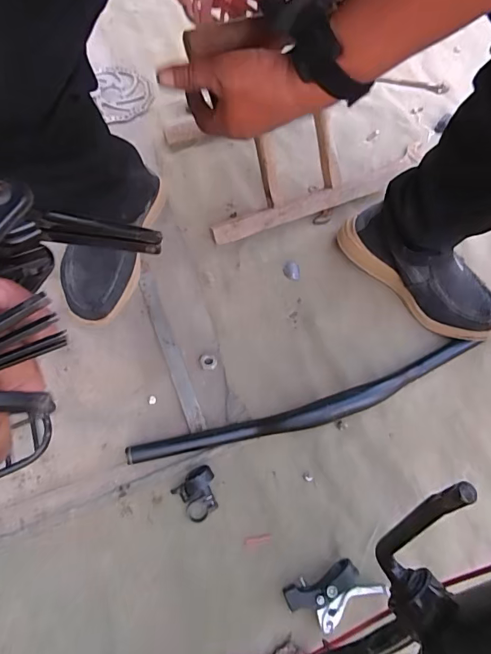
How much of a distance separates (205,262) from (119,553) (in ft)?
1.329

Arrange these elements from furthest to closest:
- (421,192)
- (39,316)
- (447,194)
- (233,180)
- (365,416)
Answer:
(233,180) > (365,416) > (421,192) > (447,194) > (39,316)

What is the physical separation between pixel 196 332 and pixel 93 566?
30.7cm

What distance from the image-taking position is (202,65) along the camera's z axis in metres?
0.358

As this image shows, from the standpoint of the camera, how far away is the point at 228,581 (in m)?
0.465

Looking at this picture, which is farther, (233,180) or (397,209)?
(233,180)

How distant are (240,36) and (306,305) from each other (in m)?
0.341

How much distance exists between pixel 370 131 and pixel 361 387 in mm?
500

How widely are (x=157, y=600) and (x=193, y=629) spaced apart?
4.9cm

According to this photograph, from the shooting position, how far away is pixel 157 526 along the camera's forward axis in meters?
0.489

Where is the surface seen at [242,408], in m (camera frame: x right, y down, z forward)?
(-0.004, 0.107, 0.547)

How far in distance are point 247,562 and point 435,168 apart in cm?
49.5

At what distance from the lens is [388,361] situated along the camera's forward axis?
572 millimetres

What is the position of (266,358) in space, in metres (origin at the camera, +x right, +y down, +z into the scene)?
(0.030, 0.044, 0.581)

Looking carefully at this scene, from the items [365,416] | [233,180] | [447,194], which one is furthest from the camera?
[233,180]

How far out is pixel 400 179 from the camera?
54.8 cm

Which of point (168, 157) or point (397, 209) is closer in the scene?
point (397, 209)

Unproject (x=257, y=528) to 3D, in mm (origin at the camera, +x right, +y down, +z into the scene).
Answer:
(15, 236, 493)

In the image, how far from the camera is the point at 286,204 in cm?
64.2

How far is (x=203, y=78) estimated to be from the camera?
1.183ft

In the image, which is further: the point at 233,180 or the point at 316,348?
the point at 233,180

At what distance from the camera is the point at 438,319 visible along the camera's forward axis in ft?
1.923

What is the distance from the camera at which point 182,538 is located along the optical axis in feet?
1.587
